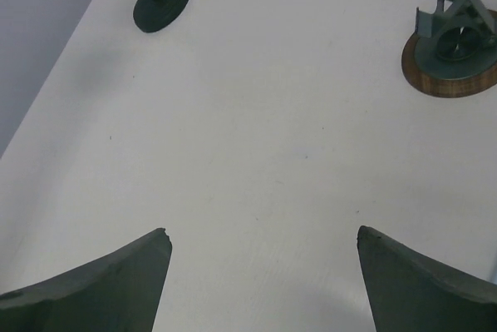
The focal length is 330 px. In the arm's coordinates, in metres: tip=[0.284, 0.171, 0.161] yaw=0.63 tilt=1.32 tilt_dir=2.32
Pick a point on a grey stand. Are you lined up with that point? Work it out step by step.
Grey stand: pixel (460, 42)
Going straight down, the gripper lands at: (342, 281)
Error right in the image ≈ 0.128 m
Error up in the image ≈ 0.194 m
Image right, in the arm's axes = (cos(yaw), sin(yaw)) = (cos(0.63), sin(0.63)) = (0.808, 0.589)
Image up, in the arm's axes = (-sin(yaw), cos(yaw)) = (-0.589, 0.808)
Move = error right × image right + error up × image up = 0.128 × (0.808, 0.589) + 0.194 × (-0.589, 0.808) = (-0.011, 0.232) m
Target = tip + move = (0.284, 0.171) + (-0.011, 0.232) = (0.273, 0.403) m
Length of the move = √((-0.011)² + 0.232²) = 0.232 m
Lined up (within 0.02 m)? 0.232 ≥ 0.02, so no
